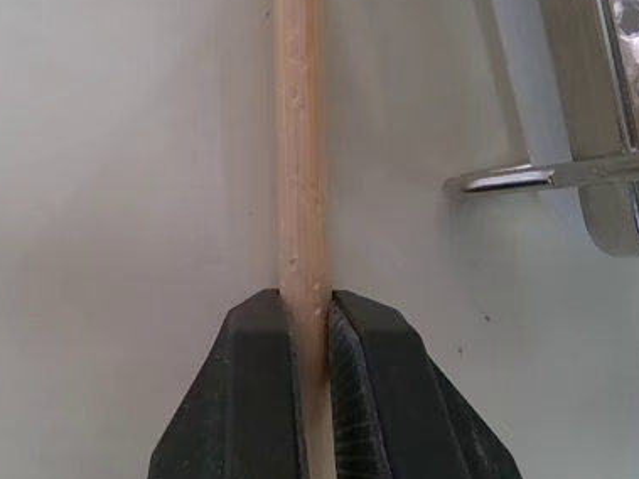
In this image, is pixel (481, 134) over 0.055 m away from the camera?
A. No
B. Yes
B. Yes
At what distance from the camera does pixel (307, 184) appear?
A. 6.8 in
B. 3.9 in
B. 3.9 in
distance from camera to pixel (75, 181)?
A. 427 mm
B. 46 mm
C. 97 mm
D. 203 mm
C. 97 mm
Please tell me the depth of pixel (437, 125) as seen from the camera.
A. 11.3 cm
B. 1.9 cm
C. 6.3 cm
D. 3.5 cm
A. 11.3 cm
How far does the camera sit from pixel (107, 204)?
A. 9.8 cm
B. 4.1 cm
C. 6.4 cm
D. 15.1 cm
A. 9.8 cm
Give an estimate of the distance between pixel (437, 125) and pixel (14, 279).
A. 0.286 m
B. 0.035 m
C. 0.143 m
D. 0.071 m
D. 0.071 m
